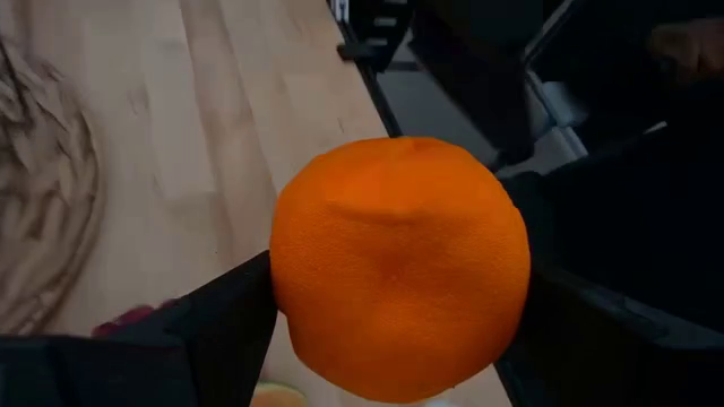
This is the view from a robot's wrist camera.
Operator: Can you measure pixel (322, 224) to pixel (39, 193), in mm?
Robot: 289
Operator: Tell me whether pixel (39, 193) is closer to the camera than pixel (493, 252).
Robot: No
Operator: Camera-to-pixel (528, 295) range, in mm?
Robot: 90
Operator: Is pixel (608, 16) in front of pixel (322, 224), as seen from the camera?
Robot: No
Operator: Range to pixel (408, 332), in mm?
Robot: 82
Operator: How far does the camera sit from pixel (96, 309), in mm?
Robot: 252
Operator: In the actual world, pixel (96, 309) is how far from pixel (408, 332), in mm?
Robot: 263
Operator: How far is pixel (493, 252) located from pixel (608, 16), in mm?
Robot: 2416
